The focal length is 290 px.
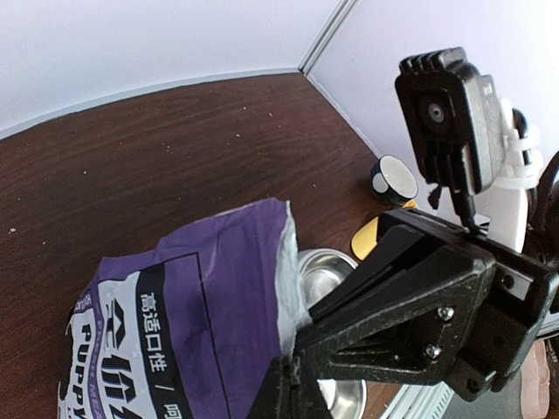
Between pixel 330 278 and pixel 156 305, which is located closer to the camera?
pixel 156 305

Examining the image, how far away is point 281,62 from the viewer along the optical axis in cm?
71.7

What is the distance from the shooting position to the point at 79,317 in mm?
148

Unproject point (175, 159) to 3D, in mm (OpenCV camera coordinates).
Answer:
(-179, -96, 447)

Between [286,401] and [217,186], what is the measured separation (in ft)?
1.37

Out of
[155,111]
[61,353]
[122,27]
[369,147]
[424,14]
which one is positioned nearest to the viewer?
[61,353]

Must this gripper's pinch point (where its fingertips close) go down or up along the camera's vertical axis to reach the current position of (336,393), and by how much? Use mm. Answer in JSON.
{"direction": "down", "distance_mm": 177}

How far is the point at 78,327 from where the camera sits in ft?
0.48

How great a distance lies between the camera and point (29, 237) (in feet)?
0.94

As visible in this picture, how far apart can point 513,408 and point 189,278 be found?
90.1cm

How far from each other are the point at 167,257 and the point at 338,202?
18.20 inches

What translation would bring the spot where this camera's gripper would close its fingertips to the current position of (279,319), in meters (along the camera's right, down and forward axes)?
(-0.004, -0.018, 0.004)

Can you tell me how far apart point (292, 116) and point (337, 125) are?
13.0 cm

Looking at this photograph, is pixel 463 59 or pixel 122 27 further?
pixel 122 27

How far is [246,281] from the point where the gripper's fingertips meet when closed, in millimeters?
37

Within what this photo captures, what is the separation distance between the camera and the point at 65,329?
264mm

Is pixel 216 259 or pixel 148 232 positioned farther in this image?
pixel 148 232

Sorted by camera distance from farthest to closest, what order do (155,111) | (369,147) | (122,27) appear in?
(369,147), (155,111), (122,27)

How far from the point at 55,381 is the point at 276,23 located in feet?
2.49

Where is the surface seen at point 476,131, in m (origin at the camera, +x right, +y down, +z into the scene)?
(0.062, -0.029, 0.080)

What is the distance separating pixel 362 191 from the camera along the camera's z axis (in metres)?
0.61

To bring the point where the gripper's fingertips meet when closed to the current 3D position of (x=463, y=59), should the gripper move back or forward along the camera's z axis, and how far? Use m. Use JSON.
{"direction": "back", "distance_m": 0.017}

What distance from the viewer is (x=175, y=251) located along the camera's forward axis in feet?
0.41

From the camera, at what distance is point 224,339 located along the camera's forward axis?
10.9cm

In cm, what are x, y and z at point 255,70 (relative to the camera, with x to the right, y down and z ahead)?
(-7.8, -37.2, 67.3)

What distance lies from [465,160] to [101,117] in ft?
1.72

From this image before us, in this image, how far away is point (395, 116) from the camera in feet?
2.25
